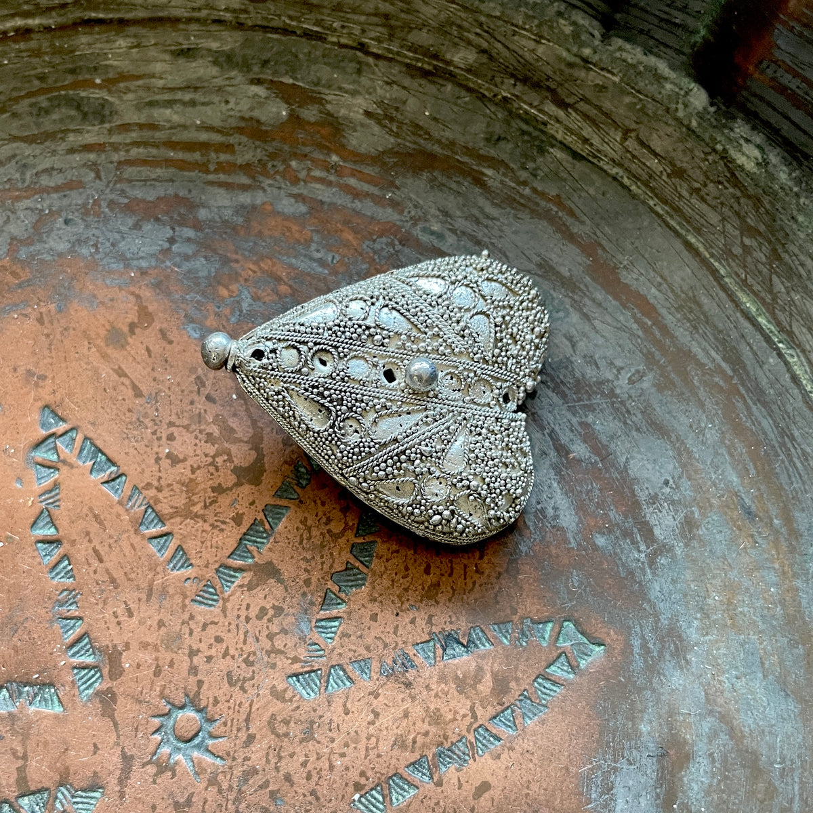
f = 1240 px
1. If I'm looking through this camera, how far away is the spot at (772, 131)?
about 206 mm
2. If I'm looking through this camera, how far away is the silver heart pendant?
about 198 mm
3. If I'm looking through this camera, how far away is the spot at (254, 83)?
about 218 mm
4. If I'm looking through this camera, how far away is the spot at (741, 15)?
about 200 mm
